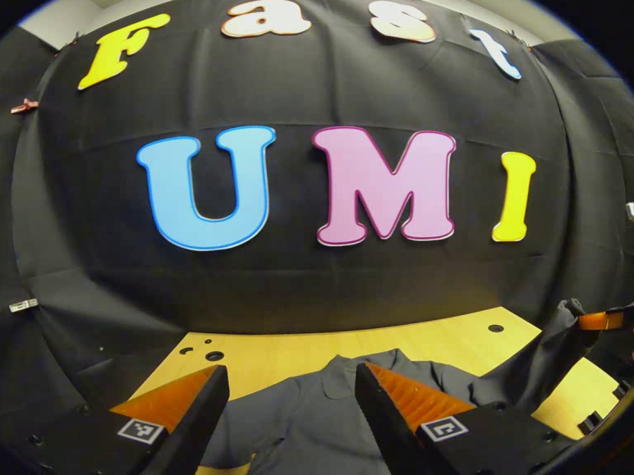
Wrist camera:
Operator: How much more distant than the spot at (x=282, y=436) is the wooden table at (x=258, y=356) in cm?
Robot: Approximately 29.6 centimetres.
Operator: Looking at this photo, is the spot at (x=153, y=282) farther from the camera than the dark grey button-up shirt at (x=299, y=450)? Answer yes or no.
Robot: Yes.
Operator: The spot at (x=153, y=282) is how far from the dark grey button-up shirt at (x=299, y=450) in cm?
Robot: Approximately 59.8 centimetres.
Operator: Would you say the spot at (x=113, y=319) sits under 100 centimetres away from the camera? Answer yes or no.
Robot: Yes.
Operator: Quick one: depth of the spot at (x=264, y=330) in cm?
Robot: Approximately 72.0 centimetres.
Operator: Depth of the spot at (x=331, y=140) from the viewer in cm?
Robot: Approximately 56.7 centimetres.
